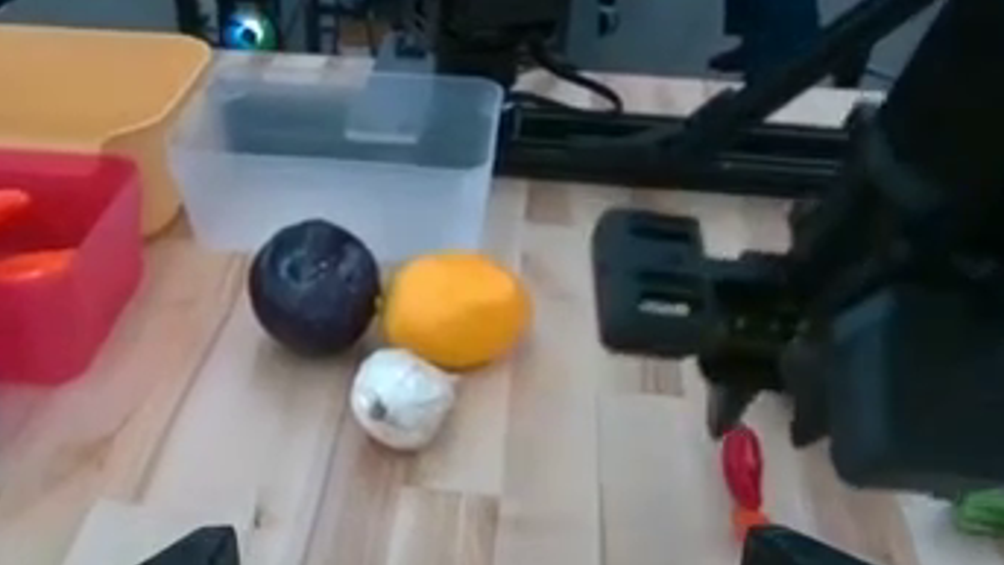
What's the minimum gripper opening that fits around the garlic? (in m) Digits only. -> 0.045
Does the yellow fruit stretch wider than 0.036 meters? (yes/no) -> Yes.
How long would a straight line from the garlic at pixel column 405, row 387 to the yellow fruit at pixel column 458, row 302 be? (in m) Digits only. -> 0.062
